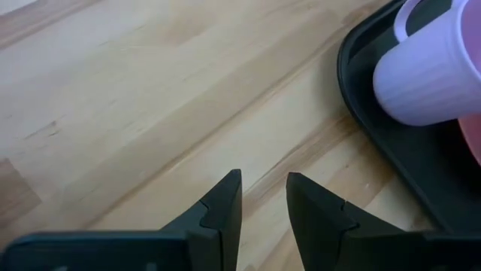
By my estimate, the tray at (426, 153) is 25 cm from the camera.
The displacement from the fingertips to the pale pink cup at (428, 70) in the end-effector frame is 13 cm right, 4 cm up and 9 cm forward.
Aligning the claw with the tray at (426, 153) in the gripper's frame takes 18 cm right and 4 cm down.
